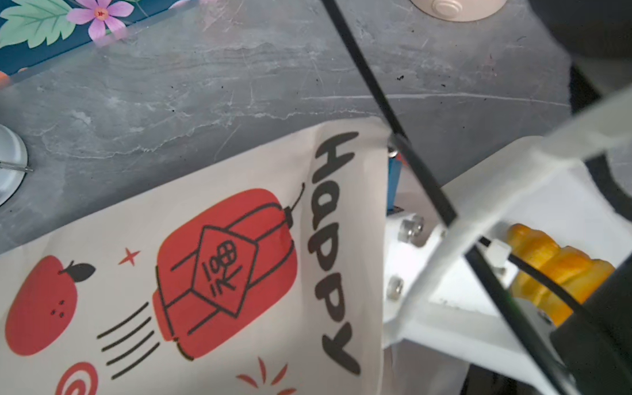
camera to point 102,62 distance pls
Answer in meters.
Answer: approx. 0.436 m
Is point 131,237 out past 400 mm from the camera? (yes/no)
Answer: no
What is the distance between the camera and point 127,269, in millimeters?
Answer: approx. 213 mm
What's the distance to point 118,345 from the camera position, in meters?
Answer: approx. 0.195 m
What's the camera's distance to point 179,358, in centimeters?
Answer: approx. 17.5 cm
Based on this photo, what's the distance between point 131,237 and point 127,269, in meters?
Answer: approx. 0.017 m
